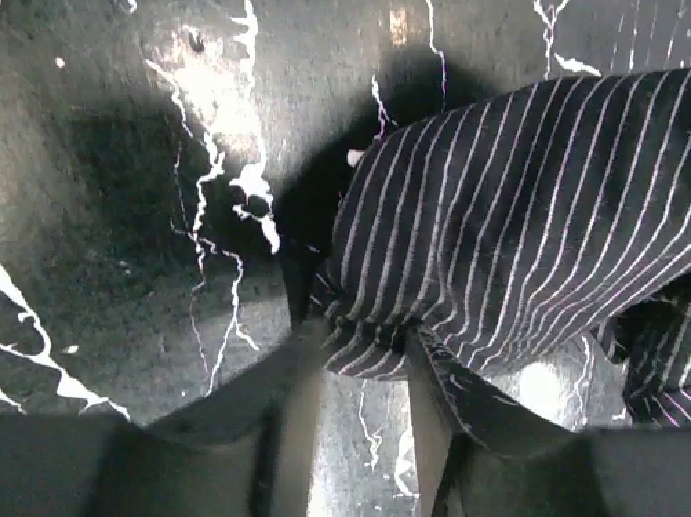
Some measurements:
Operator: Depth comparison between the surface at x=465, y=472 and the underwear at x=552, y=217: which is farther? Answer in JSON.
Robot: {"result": "underwear at x=552, y=217"}
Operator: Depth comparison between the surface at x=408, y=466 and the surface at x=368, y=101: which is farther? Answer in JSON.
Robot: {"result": "surface at x=408, y=466"}
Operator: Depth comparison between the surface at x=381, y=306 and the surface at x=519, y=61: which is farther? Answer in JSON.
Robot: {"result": "surface at x=519, y=61"}
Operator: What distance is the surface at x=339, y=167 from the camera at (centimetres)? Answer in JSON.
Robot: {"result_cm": 15.6}
